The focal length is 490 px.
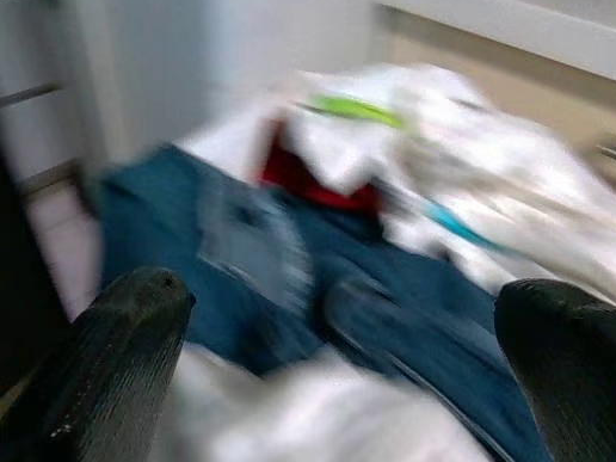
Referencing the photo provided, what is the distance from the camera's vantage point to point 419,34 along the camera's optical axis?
0.395m

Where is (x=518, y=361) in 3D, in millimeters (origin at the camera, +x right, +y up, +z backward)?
(42, -26, -96)

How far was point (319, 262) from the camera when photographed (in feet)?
0.762

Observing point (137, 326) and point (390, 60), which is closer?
point (137, 326)

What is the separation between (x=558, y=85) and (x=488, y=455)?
0.301m

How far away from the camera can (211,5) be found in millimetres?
275

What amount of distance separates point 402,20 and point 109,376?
0.398 metres

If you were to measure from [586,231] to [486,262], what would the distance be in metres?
0.045

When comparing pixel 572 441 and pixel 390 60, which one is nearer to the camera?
pixel 572 441

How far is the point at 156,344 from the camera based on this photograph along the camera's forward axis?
8.5 centimetres

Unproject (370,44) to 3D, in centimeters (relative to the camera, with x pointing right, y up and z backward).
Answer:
(5.2, 15.3, -40.4)

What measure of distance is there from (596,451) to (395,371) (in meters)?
0.121

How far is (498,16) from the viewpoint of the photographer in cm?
36.0

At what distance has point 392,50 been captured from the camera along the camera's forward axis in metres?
0.415

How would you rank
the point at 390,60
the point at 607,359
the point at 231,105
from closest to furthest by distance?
the point at 607,359 < the point at 231,105 < the point at 390,60

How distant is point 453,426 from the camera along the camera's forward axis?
0.540 ft

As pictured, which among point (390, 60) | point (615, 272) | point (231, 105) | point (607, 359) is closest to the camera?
point (607, 359)

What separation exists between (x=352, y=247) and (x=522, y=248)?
7.5cm

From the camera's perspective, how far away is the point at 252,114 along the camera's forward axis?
1.029 ft

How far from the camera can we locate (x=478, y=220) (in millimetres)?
220

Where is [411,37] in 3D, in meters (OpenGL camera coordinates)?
(0.084, 0.158, -0.400)

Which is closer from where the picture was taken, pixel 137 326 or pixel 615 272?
pixel 137 326

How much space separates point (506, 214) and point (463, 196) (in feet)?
0.068
